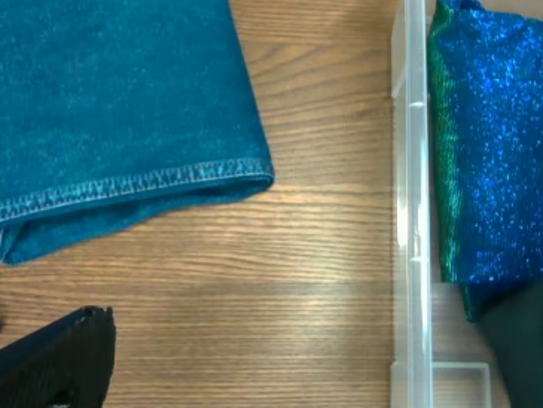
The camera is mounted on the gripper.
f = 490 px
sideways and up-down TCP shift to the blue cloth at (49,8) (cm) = left: 20 and up: 2
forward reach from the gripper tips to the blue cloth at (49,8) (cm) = 27
